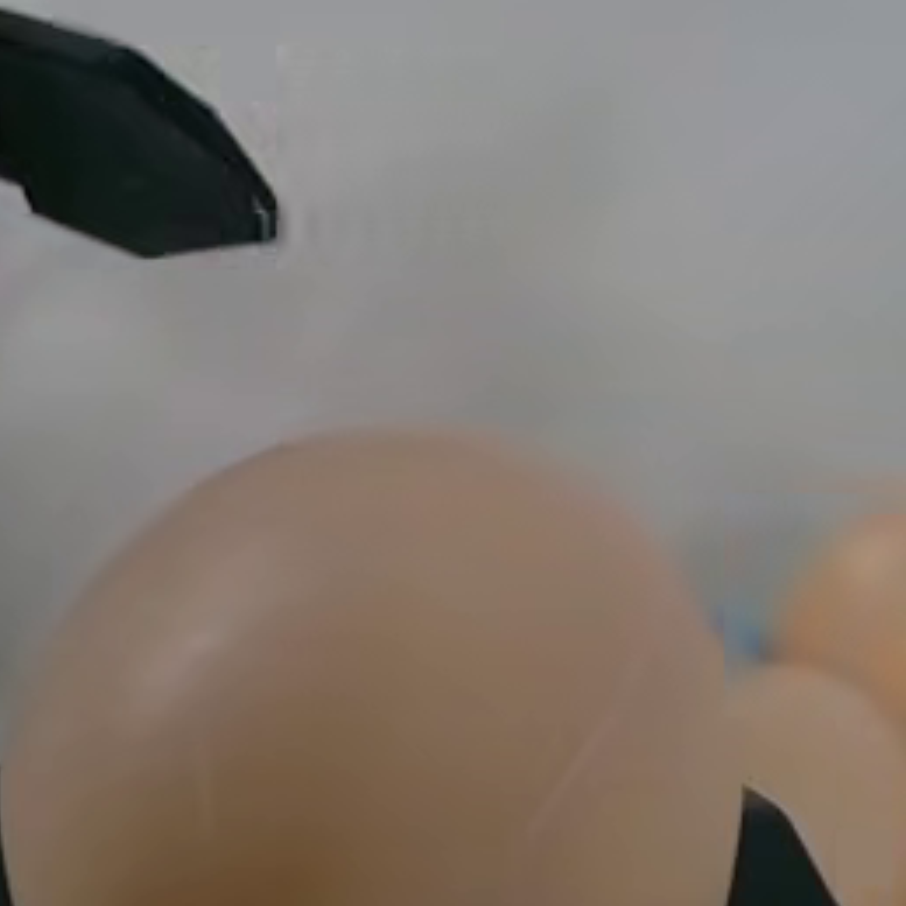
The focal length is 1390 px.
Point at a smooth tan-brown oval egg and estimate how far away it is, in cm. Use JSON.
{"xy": [372, 792], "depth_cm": 6.1}
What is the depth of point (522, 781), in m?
0.062
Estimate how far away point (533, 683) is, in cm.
6.3
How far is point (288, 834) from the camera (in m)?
0.061
